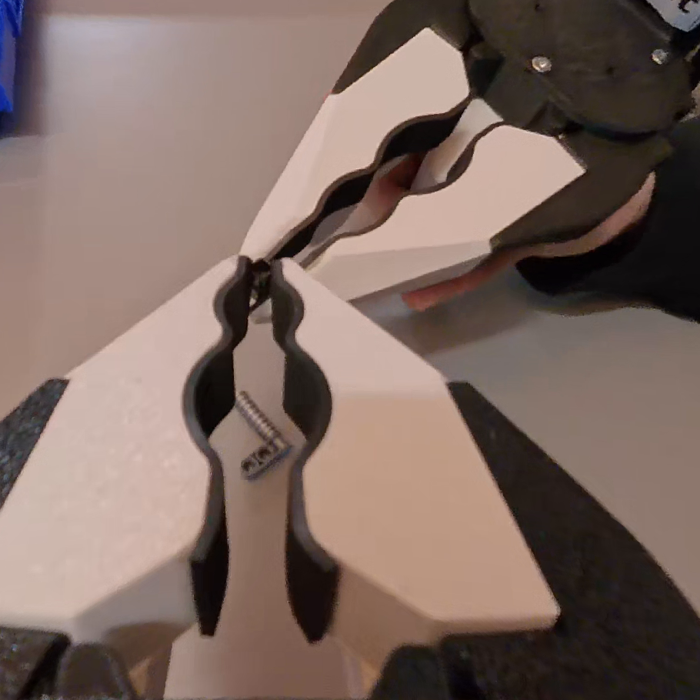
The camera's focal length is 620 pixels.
Need depth of the grey table at (x=158, y=88) from the camera.
Answer: 348 millimetres
Does the camera see the spot at pixel (x=267, y=234) at a greater distance than the spot at pixel (x=418, y=48)? Reply YES or NO.
Answer: NO
How far is the spot at pixel (x=287, y=677) from where the picture was taken?
Answer: 215 millimetres
Tell me the distance from the viewpoint to the spot at pixel (x=189, y=610).
Answer: 71 millimetres
how far is it the grey table at (x=158, y=88) to the spot at pixel (x=189, y=610)
Answer: 347 millimetres
For the spot at pixel (x=665, y=116) and the spot at pixel (x=438, y=543), which is farther from the camera?
Answer: The spot at pixel (x=665, y=116)
Distance, the spot at pixel (x=447, y=537) to the spot at pixel (x=665, y=116)?
Answer: 170 millimetres
Find the depth of the spot at pixel (x=447, y=537).
Answer: 76 millimetres
